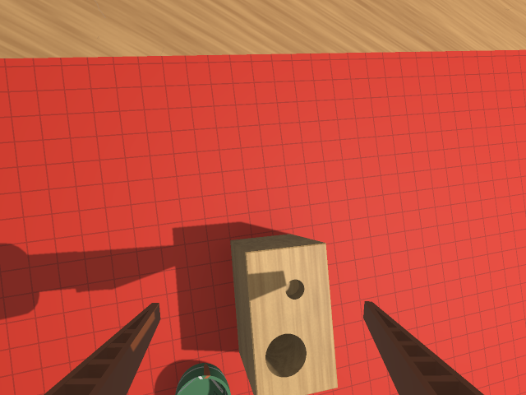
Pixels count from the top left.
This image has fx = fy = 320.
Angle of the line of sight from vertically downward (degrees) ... 13
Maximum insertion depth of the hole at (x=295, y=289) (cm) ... 0.8
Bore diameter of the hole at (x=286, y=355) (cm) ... 2.0
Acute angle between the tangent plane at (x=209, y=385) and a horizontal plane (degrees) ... 0
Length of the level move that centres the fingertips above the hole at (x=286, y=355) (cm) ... 3.5
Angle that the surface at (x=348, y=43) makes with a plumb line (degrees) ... 90
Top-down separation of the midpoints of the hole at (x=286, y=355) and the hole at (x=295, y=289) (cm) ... 3.0
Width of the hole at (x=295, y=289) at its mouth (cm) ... 0.9
